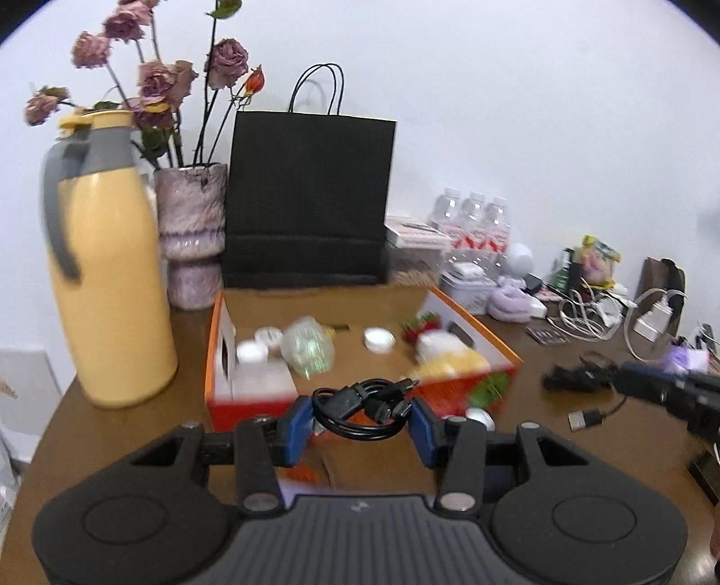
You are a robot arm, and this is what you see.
* **point (367,466)/the white jar lids at (379,339) farther from lens:** The white jar lids at (379,339)
* **the orange cardboard box at (216,342) distance from viewpoint:** 12.6 inches
* **point (494,379) depth from viewpoint:** 13.2 inches
* **range to point (461,462):** 3.0 inches
* **point (329,48) minus point (137,553) depth:** 15.6 inches
* **nearest to cam (point (222,405)|point (181,391)):** Point (222,405)
* **the orange cardboard box at (216,342) distance from the white jar lids at (379,339):** 8.8 inches
